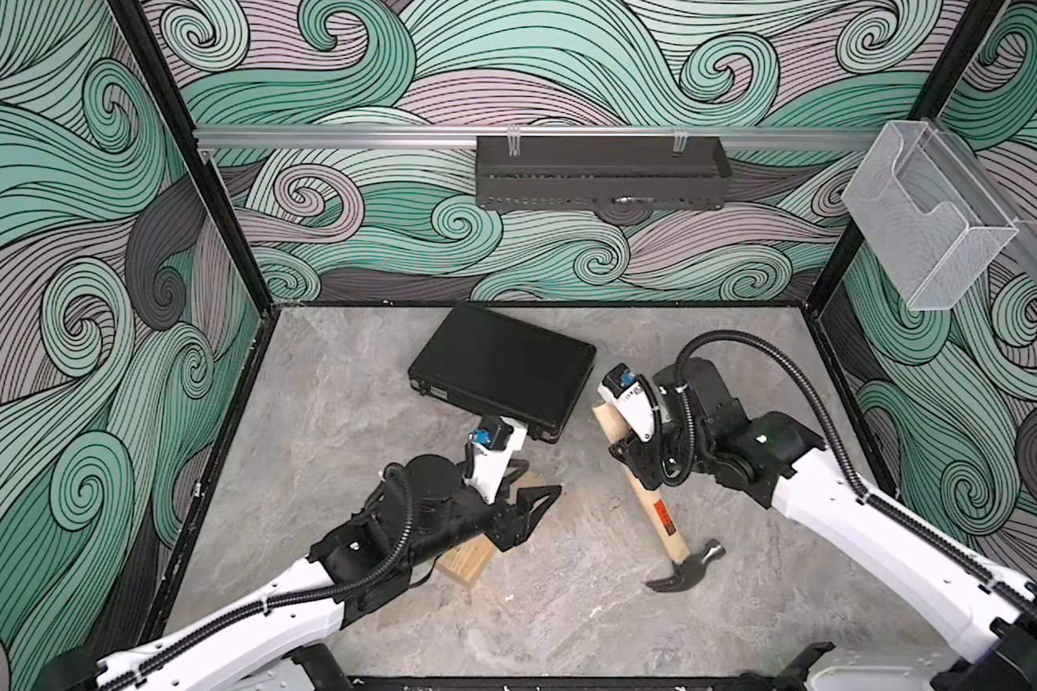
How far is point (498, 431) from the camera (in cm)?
61.7
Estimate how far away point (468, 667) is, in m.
0.790
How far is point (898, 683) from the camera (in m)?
0.521
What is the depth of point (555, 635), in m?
0.816
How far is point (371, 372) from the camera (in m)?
1.119
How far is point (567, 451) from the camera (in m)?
1.018
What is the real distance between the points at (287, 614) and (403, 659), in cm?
36.4
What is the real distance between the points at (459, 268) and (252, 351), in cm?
47.1
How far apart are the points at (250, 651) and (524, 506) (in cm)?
29.3
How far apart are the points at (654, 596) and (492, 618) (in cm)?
23.8
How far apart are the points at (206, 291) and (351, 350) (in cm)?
27.9
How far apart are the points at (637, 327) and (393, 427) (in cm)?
53.1
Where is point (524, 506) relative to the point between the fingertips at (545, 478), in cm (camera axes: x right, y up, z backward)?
-2.7, -1.4, 8.2
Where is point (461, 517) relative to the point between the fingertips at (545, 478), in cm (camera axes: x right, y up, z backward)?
-9.6, -2.1, 10.1
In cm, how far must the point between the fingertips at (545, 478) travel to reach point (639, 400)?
15.3
